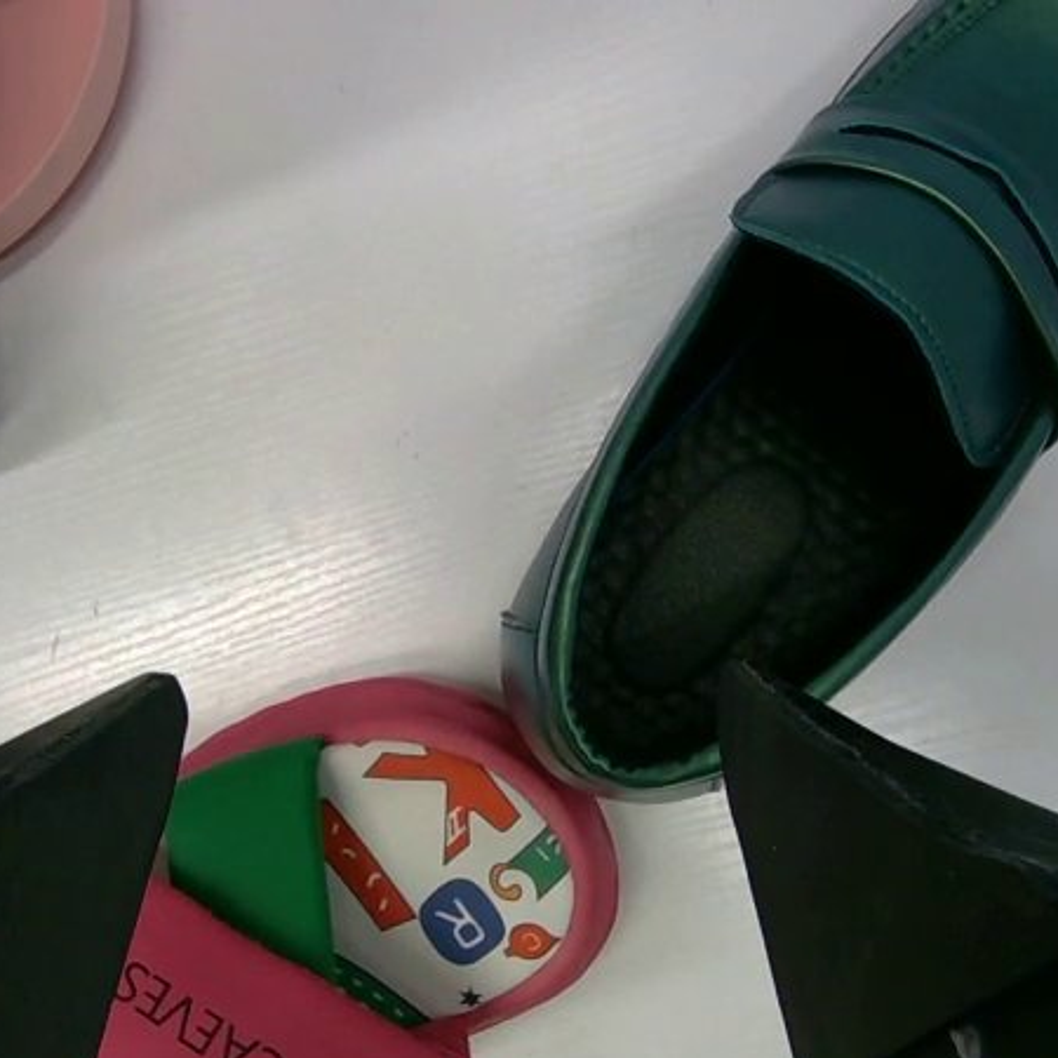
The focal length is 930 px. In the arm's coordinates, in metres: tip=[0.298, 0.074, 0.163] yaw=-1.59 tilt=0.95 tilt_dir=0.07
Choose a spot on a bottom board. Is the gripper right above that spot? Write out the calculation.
Bottom board: pixel (5, 97)
Spot straight below the gripper: (496, 674)
Error right in the picture ~ -0.147 m
Error up in the picture ~ 0.169 m
Picture right, in the arm's axes = (cos(yaw), sin(yaw)) = (cos(-1.59), sin(-1.59)) = (-0.019, -1.000)
Picture up, in the arm's axes = (-sin(yaw), cos(yaw)) = (1.000, -0.019)
Move = error right * picture right + error up * picture up = -0.147 * (-0.019, -1.000) + 0.169 * (1.000, -0.019) = (0.172, 0.144) m
Target = tip + move = (0.298, 0.074) + (0.172, 0.144) = (0.470, 0.218) m
Distance to move = sqrt(0.172**2 + 0.144**2) = 0.224 m
Lined up (within 0.02 m)? 0.224 >= 0.02, so no
